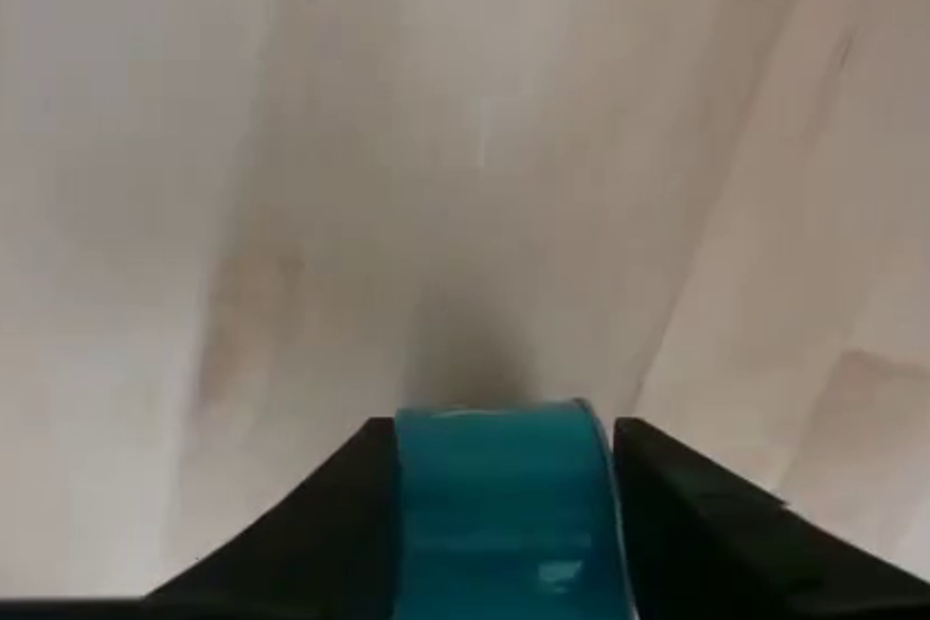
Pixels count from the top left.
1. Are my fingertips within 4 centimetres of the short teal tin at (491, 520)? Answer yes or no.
Yes
